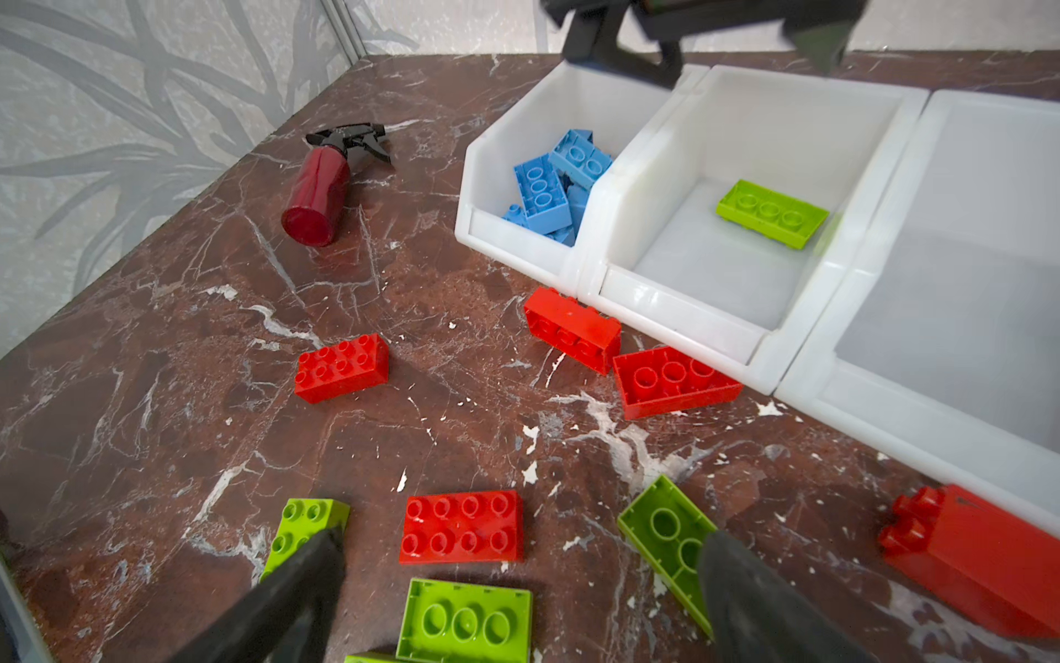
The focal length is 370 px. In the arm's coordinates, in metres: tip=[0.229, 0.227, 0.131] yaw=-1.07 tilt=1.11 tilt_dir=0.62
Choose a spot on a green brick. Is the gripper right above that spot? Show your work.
Green brick: pixel (465, 622)
Going straight down, the gripper lands at: (568, 586)
Offset right in the image ≈ -0.051 m
Offset up in the image ≈ -0.014 m
Image right, in the arm's axes = (cos(yaw), sin(yaw)) = (cos(-1.07), sin(-1.07)) = (0.480, -0.877)
Image up, in the arm's axes = (-sin(yaw), cos(yaw)) = (0.877, 0.480)
Move = offset right × image right + offset up × image up = -0.051 × (0.480, -0.877) + (-0.014) × (0.877, 0.480) = (-0.037, 0.038) m
Goal = tip + move = (0.229, 0.227) + (-0.037, 0.038) = (0.192, 0.265) m
Length of the move = √((-0.037)² + 0.038²) = 0.053 m
Lined up (within 0.02 m)? 0.053 ≥ 0.02, so no
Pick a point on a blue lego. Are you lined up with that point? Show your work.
Blue lego: pixel (576, 157)
Going straight down, the gripper lands at: (568, 586)
Offset right in the image ≈ 0.037 m
Offset up in the image ≈ 0.269 m
Image right, in the arm's axes = (cos(yaw), sin(yaw)) = (cos(-1.07), sin(-1.07)) = (0.480, -0.877)
Image up, in the arm's axes = (-sin(yaw), cos(yaw)) = (0.877, 0.480)
Move = offset right × image right + offset up × image up = 0.037 × (0.480, -0.877) + 0.269 × (0.877, 0.480) = (0.254, 0.097) m
Goal = tip + move = (0.229, 0.227) + (0.254, 0.097) = (0.483, 0.324) m
Length of the move = √(0.254² + 0.097²) = 0.272 m
Lined up (within 0.02 m)? 0.272 ≥ 0.02, so no
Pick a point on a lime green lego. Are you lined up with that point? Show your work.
Lime green lego: pixel (763, 210)
Going straight down, the gripper lands at: (568, 586)
Offset right in the image ≈ 0.167 m
Offset up in the image ≈ 0.215 m
Image right, in the arm's axes = (cos(yaw), sin(yaw)) = (cos(-1.07), sin(-1.07)) = (0.480, -0.877)
Image up, in the arm's axes = (-sin(yaw), cos(yaw)) = (0.877, 0.480)
Move = offset right × image right + offset up × image up = 0.167 × (0.480, -0.877) + 0.215 × (0.877, 0.480) = (0.269, -0.043) m
Goal = tip + move = (0.229, 0.227) + (0.269, -0.043) = (0.498, 0.184) m
Length of the move = √(0.269² + (-0.043)²) = 0.272 m
Lined up (within 0.02 m)? 0.272 ≥ 0.02, so no
